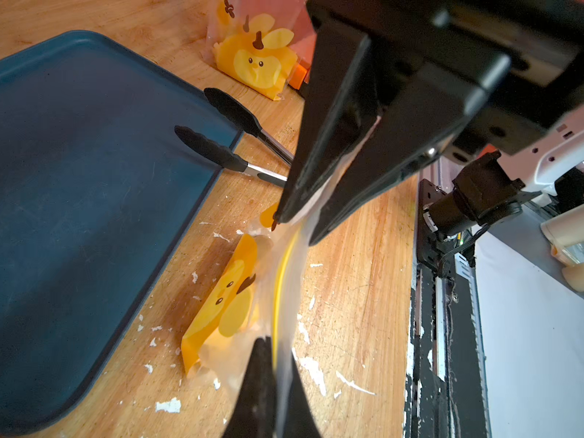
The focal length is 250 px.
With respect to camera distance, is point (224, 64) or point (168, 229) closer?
point (168, 229)

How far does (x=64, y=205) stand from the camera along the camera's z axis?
22.3 cm

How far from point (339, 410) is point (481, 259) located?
0.400m

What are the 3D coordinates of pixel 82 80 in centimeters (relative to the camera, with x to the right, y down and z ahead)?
(-27.3, -16.9, 29.6)

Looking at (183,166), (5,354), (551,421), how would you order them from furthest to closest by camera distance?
1. (551,421)
2. (183,166)
3. (5,354)

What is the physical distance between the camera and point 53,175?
23.0cm

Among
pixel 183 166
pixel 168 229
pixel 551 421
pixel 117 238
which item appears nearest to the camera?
pixel 117 238

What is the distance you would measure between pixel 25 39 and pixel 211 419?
47.9 centimetres

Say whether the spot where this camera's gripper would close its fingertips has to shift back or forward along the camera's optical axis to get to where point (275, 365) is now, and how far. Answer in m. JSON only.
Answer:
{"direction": "back", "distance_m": 0.017}

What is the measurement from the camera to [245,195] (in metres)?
0.325

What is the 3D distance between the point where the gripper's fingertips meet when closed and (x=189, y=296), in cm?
17.5

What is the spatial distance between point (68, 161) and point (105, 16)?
0.969 feet

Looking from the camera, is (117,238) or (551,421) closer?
(117,238)

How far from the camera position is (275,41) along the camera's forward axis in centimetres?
38.8

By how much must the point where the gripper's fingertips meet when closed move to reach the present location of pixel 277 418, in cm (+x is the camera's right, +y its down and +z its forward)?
(0.2, 0.2, -3.0)

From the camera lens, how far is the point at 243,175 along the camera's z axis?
0.340 m

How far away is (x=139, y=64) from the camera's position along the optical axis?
1.145 feet

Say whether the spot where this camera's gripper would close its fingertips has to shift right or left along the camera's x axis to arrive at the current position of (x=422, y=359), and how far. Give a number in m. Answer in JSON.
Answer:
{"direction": "right", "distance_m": 0.171}

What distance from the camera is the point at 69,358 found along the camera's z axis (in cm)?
18.1

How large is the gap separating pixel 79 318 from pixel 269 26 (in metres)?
0.434

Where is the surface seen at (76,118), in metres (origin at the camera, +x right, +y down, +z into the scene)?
(-0.253, -0.111, 0.267)

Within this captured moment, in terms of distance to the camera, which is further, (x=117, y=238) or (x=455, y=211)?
(x=455, y=211)

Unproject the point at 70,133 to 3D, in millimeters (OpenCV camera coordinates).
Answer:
(-250, -91, 256)

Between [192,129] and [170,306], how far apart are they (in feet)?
0.735

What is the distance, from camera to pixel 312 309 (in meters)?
0.293

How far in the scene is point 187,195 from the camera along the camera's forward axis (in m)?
0.285

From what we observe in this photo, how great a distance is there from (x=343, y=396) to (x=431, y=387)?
0.129 metres
